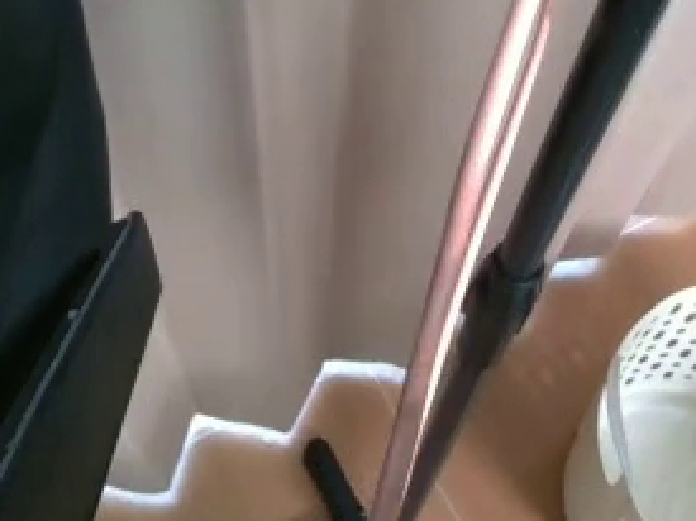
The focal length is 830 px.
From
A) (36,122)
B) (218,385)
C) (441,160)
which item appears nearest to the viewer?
(36,122)

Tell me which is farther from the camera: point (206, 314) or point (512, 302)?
point (206, 314)

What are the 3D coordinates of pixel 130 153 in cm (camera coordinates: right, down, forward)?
(-16.3, -8.0, 63.4)

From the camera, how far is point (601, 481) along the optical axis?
3.156 ft

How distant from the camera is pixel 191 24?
21.21 inches

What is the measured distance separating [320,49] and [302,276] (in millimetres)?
334

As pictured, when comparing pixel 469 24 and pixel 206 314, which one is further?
pixel 206 314

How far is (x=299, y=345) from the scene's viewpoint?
3.537 feet

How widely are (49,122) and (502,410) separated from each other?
1.044 m

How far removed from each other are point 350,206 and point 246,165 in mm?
223

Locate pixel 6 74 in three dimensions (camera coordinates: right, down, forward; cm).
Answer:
(-12.2, -6.6, 30.4)

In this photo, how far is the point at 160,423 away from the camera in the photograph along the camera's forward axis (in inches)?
41.80

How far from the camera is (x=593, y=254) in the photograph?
1385 mm

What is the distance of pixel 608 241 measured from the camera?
1.361 m

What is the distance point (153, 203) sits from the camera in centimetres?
69.2

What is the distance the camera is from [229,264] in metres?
0.825

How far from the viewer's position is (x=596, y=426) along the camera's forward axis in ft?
3.173

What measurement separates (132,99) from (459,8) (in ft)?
0.913

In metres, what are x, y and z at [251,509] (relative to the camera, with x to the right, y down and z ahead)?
(-0.137, 0.356, 1.184)

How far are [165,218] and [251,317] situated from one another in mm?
240

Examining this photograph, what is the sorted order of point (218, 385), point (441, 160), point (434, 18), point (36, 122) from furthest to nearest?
point (218, 385)
point (441, 160)
point (434, 18)
point (36, 122)

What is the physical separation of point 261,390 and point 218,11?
0.681m
